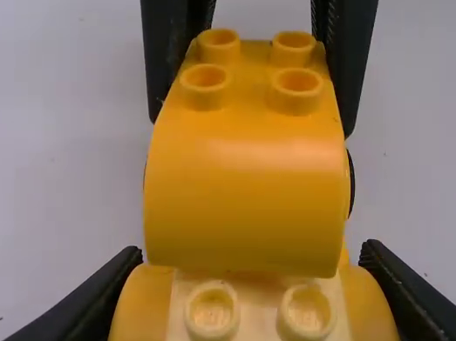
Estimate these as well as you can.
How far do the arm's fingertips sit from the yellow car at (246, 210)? 1.8 inches
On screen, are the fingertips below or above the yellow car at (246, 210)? below
